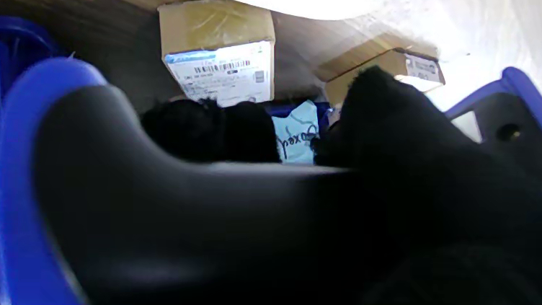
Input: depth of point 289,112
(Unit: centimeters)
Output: Roughly 55.7cm
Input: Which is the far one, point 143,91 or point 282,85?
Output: Point 282,85
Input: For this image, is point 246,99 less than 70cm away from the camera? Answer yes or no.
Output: Yes
